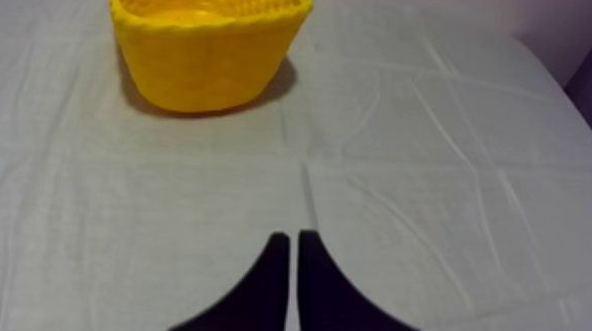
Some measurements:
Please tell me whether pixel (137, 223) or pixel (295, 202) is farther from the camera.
That's pixel (295, 202).
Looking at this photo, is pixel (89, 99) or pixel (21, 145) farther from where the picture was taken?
The farther one is pixel (89, 99).
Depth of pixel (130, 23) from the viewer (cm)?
Around 25.8cm.
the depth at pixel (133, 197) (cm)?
28.6cm, roughly.
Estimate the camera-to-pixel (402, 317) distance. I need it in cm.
27.1cm from the camera.
